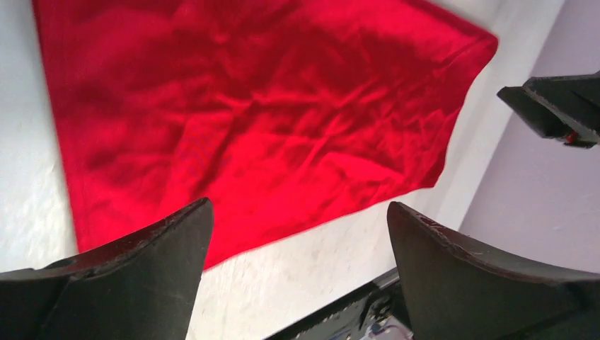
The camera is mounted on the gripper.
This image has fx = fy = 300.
1. Camera distance of pixel (108,236)?
(1) 18.3 centimetres
(2) 36.9 centimetres
1
2. depth check: pixel (415,77) vs pixel (570,299), which is farther
(1) pixel (570,299)
(2) pixel (415,77)
2
3. Less than 10 centimetres from the camera: is that where pixel (119,20) is?
(1) Yes
(2) No
2
4. Work out how far pixel (250,200) is from the camera's viewpoint.
(1) 24.7 centimetres
(2) 16.6 centimetres
(3) 7.5 centimetres
(4) 11.2 centimetres
1
